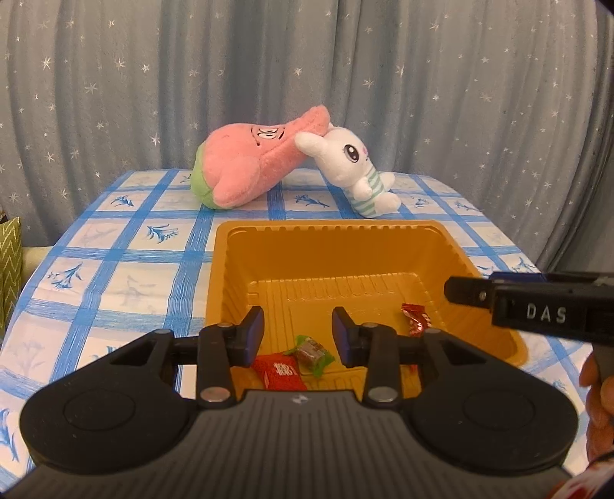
What depth would a depth sensor at the camera report for the orange tray @ 330,230? Give it in cm.
The distance from the camera to the orange tray @ 330,230 is 30.7 cm.

checking depth order, the starry curtain @ 269,77 or the surface at 472,181 nearer the camera?
Of the starry curtain @ 269,77 and the surface at 472,181, the camera is closer to the starry curtain @ 269,77.

Need to know the nearer one: the surface at 429,181 or the surface at 198,164.
Of the surface at 429,181 and the surface at 198,164, the shallower in depth is the surface at 198,164.

Say whether the surface at 284,190 is located less than 120 cm from the camera that shot this.
Yes

Please tell me the depth of the surface at 310,257 as seen from the camera. Give it in cm.
The surface at 310,257 appears at a camera distance of 31.6 cm.

Which is the far one, the surface at 192,151 or the surface at 395,80?
Given the surface at 192,151 and the surface at 395,80, the farther one from the lens is the surface at 192,151.

